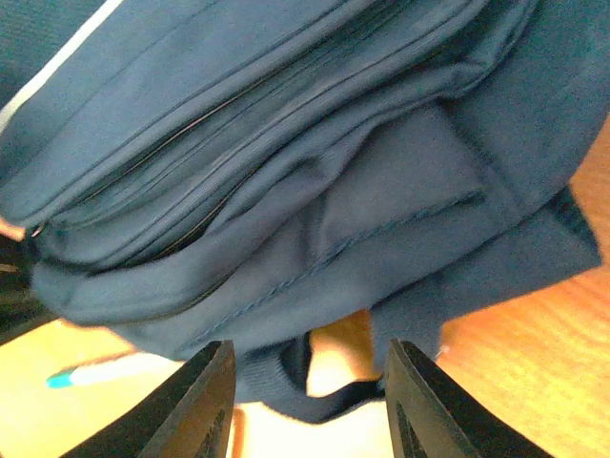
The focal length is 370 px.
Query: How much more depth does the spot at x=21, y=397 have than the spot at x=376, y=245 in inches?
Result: 6.4 inches
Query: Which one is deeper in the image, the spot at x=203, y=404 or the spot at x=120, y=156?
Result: the spot at x=120, y=156
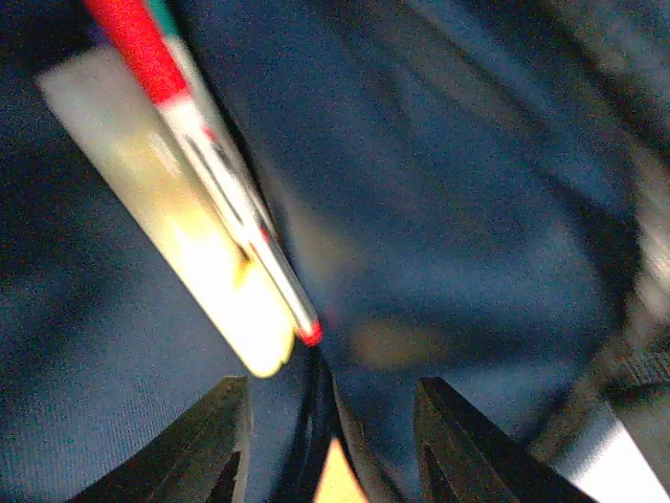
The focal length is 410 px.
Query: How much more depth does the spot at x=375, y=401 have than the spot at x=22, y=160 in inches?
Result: 1.9 inches
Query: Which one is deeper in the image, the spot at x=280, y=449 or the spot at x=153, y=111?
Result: the spot at x=280, y=449
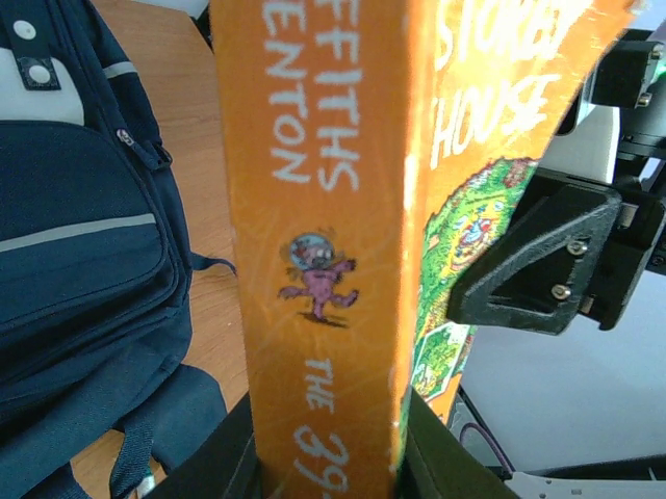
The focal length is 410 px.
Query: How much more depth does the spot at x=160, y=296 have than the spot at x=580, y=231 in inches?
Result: 6.6 inches
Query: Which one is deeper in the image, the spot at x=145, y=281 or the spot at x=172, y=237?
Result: the spot at x=172, y=237
